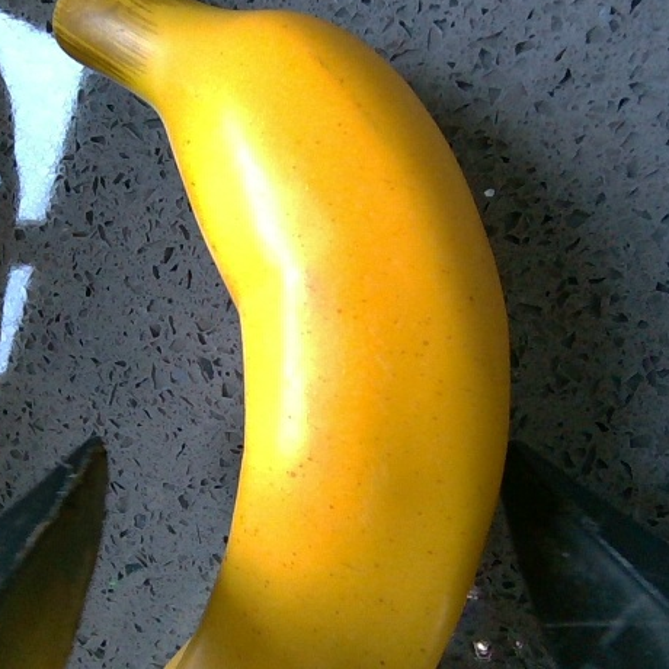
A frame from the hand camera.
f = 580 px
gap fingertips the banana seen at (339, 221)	4.7 centimeters
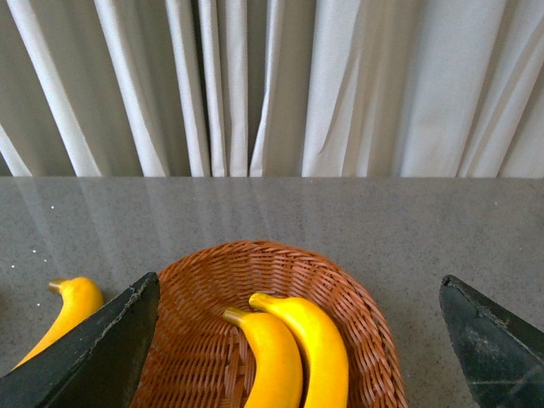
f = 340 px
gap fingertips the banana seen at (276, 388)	19.0 centimeters
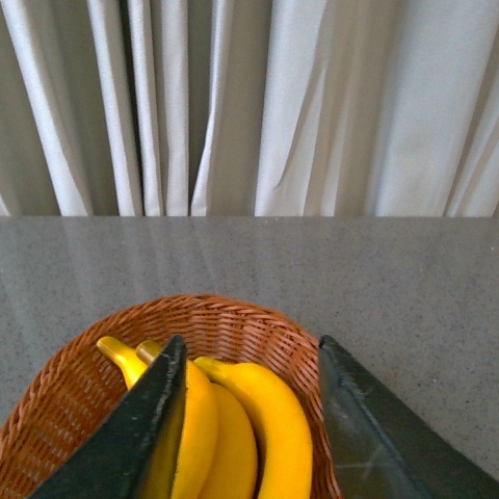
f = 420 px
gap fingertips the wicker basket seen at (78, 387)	27.3 centimeters
